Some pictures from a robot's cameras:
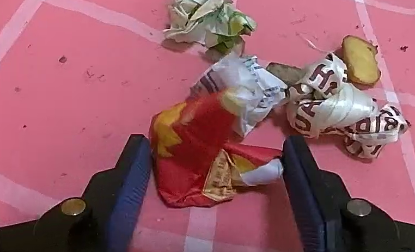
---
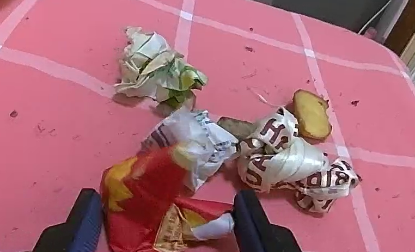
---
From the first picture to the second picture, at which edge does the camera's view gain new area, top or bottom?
top
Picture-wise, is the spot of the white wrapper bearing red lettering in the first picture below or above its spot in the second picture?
above
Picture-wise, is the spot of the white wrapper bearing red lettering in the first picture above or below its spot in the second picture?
above
